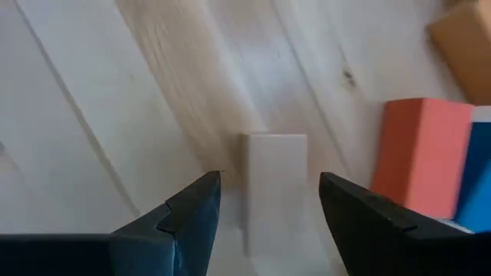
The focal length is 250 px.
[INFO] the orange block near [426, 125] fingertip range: 3.4in
